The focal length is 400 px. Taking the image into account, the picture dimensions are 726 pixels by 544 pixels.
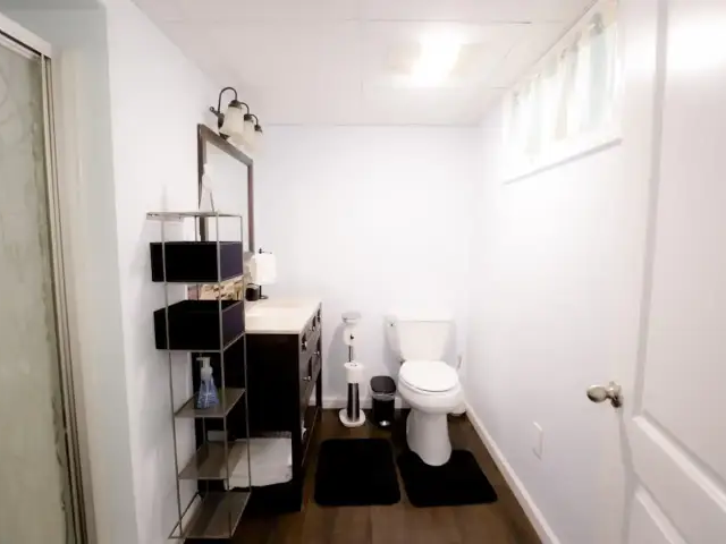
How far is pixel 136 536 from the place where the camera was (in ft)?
4.54

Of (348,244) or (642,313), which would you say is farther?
(348,244)

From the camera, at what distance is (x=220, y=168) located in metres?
2.20

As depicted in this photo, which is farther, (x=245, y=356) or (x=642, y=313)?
(x=245, y=356)

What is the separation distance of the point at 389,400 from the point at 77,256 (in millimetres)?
2059

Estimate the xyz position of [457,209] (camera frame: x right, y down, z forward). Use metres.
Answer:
(0.69, -0.46, 2.94)

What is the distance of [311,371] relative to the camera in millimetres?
2351

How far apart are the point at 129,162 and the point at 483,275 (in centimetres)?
207

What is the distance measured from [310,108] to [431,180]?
39.0 inches

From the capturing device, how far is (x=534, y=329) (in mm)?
1877

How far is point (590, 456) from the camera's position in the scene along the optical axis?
1410 mm

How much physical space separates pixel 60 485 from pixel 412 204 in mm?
2405

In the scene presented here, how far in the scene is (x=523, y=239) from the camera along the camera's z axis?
2002 mm

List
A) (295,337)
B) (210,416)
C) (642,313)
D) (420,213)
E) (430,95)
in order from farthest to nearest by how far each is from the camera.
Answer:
1. (420,213)
2. (430,95)
3. (295,337)
4. (210,416)
5. (642,313)

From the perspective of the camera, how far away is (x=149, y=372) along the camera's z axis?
4.84 ft

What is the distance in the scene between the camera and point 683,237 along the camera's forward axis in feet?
2.49

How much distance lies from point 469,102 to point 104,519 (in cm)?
259

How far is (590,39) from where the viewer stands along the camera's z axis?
4.62 ft

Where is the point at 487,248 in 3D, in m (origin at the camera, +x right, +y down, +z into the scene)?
(0.80, -0.15, 2.58)

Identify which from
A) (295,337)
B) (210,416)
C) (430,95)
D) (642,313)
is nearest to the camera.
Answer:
(642,313)

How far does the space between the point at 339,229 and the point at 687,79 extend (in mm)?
2312

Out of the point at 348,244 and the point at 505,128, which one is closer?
the point at 505,128

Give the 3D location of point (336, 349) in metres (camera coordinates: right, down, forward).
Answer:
(-0.20, 0.58, 3.01)
